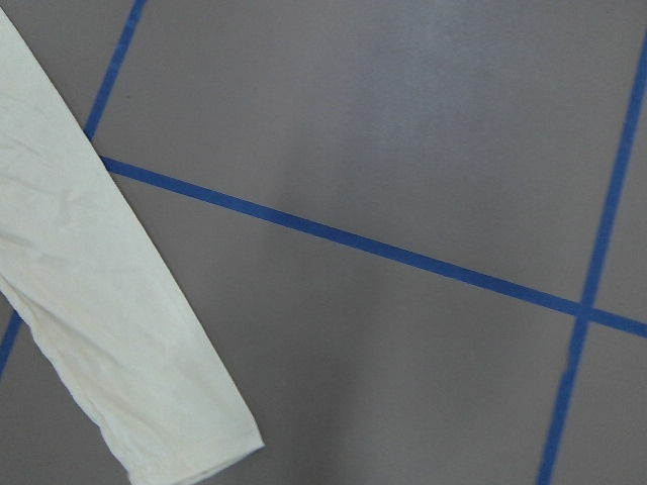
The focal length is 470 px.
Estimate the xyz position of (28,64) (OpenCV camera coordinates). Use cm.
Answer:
(-24.4, -14.6, 38.3)

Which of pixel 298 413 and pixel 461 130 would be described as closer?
pixel 298 413

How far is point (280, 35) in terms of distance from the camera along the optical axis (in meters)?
0.377

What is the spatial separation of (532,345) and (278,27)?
314 mm

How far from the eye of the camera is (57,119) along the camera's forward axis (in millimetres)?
375

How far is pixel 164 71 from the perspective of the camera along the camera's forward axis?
37.8 cm

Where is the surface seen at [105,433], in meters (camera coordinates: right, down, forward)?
(-0.161, 0.142, 0.342)

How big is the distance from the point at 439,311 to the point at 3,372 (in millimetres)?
331

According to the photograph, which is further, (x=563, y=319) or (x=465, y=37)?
(x=465, y=37)

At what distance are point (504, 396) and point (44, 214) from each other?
0.373 meters

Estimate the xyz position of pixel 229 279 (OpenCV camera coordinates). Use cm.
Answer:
(-7.2, 2.9, 35.4)

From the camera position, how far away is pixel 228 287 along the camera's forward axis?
0.353m

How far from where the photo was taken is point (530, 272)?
345mm

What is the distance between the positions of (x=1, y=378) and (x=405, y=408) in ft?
0.995

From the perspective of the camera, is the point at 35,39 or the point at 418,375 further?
the point at 35,39

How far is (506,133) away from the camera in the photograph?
0.359 m

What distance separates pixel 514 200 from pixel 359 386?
0.180 metres

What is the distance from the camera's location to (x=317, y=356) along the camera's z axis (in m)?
0.344

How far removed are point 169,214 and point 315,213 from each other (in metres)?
0.114

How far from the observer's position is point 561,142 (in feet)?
1.170

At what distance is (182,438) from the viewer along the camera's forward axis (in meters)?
0.339
